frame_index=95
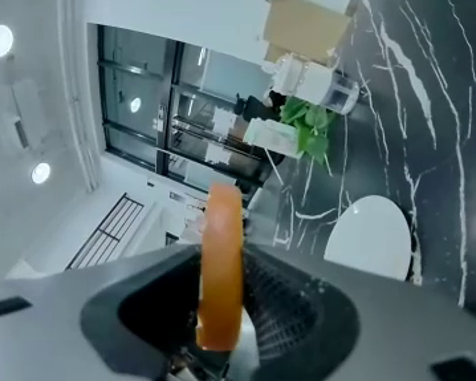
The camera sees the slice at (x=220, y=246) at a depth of 0.10 metres.
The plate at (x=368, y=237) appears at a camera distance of 0.24 metres.
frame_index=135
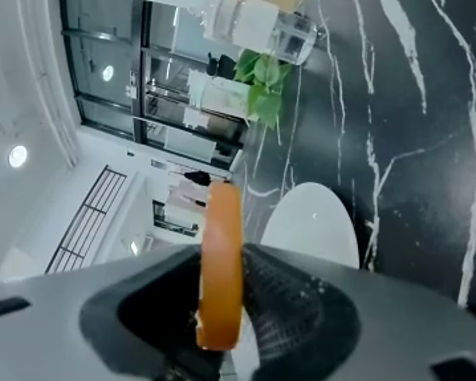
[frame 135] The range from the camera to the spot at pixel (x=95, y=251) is 4.11 metres.
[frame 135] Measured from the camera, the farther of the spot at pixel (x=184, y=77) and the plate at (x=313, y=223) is the spot at pixel (x=184, y=77).
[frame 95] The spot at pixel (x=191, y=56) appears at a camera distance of 2.97 metres.
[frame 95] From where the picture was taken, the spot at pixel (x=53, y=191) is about 3.94 metres away.
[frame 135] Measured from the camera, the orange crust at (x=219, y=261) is 0.10 metres away.
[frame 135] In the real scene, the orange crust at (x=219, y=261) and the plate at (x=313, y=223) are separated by 0.09 metres, point to point.
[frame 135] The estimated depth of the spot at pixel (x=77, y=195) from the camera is 4.35 metres.
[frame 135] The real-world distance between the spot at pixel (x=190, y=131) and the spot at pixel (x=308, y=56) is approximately 4.27 metres.
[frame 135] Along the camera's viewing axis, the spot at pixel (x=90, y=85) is 3.46 metres out.
